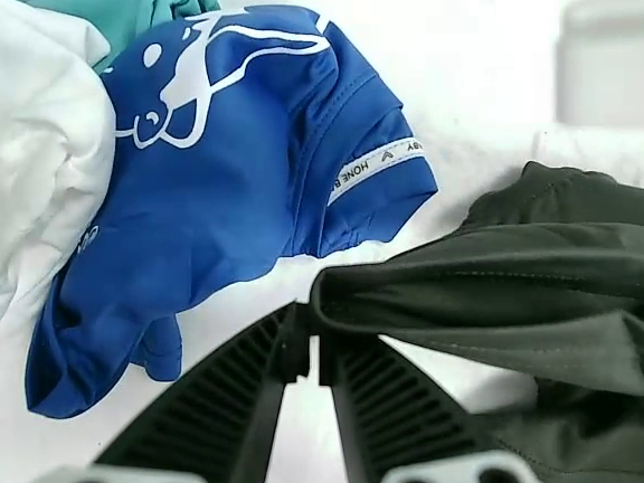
camera depth of the surface at (16, 316) (cm): 24.7
the surface at (361, 145) camera depth (cm): 23.4
the surface at (21, 476) camera distance (cm): 29.2
